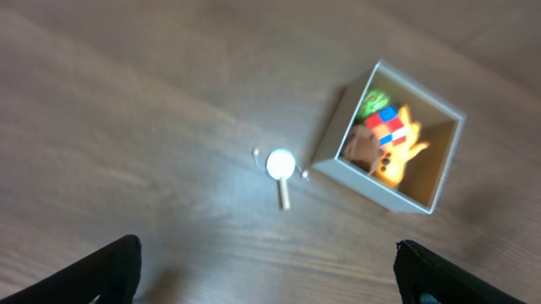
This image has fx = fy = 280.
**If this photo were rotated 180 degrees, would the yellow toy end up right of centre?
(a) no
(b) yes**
a

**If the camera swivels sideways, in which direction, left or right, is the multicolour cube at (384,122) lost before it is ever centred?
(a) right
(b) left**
b

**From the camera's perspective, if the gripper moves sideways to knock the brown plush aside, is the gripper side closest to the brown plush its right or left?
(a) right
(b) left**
a

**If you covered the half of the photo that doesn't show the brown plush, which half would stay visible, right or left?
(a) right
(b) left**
a

